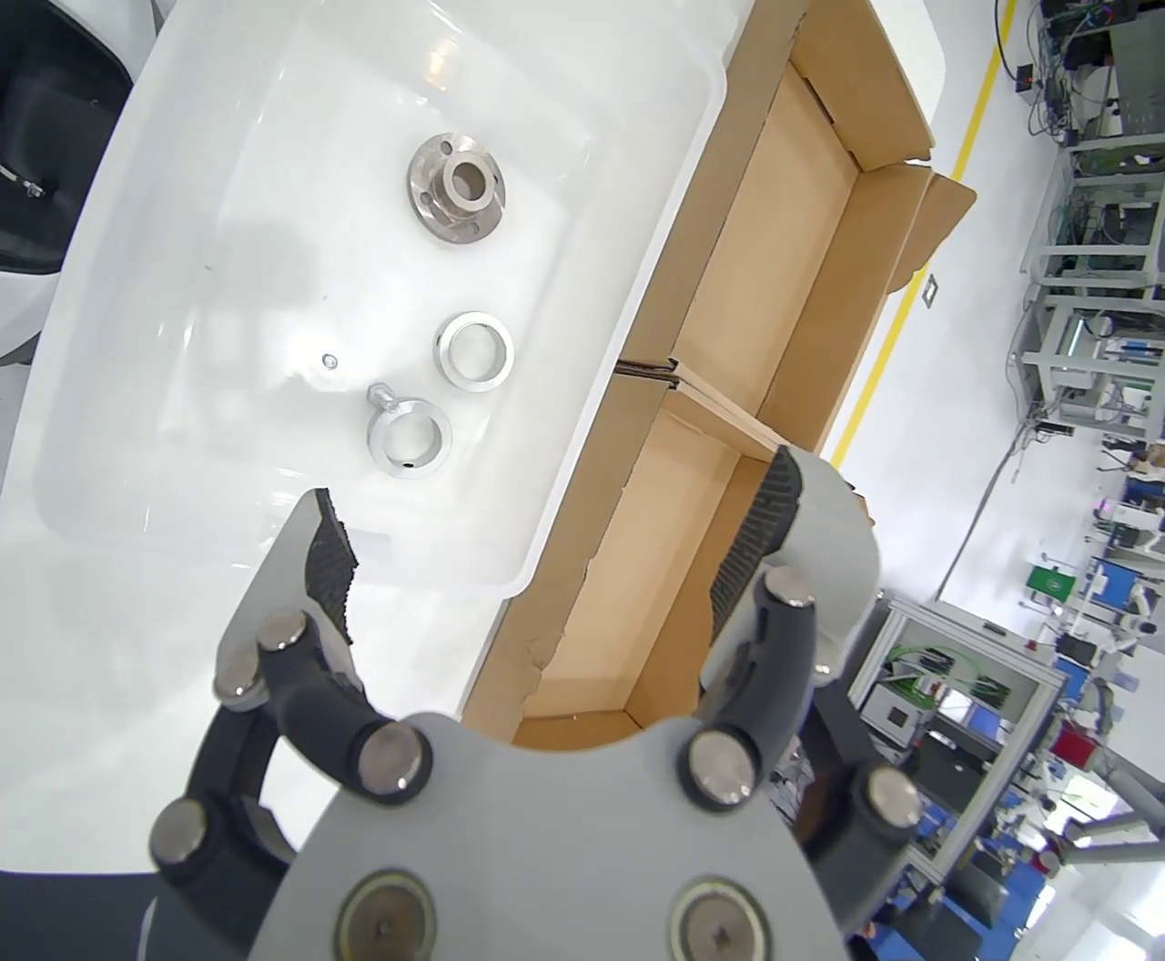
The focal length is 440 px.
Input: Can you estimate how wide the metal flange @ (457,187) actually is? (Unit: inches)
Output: 2.0 in.
